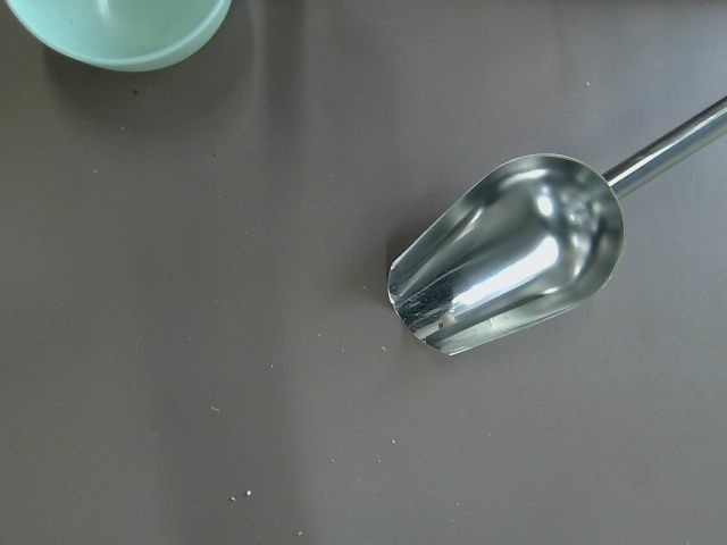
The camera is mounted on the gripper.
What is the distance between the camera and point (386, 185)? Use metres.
Point (386, 185) sits about 0.350 metres away.

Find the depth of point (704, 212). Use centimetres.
Estimated at 35.6 centimetres.

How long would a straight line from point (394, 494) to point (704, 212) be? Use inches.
It's about 11.2 inches.

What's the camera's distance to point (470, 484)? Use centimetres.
35.6 centimetres from the camera.

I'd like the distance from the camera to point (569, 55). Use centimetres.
35.1 centimetres, roughly.

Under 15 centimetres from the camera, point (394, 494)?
no

